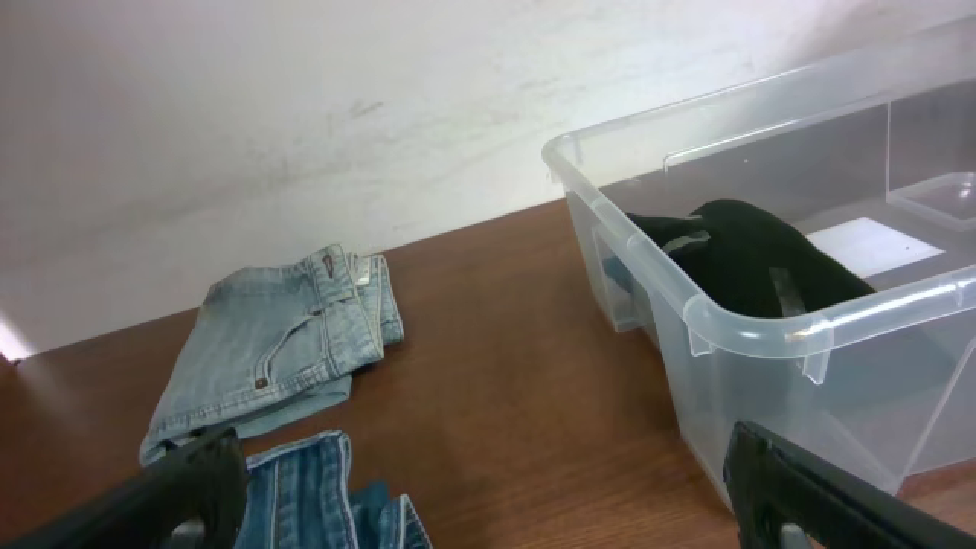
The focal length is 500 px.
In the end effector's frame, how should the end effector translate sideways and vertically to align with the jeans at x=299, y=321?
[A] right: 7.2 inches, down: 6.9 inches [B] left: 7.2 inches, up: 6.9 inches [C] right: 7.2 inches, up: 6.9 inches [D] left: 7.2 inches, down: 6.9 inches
[D] left: 7.2 inches, down: 6.9 inches

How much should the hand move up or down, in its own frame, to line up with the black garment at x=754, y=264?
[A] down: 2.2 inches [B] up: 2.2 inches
[A] down: 2.2 inches

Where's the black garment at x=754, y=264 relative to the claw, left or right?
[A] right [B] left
[A] right

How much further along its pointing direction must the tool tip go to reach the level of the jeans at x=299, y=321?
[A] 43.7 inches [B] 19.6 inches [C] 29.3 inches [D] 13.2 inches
[D] 13.2 inches

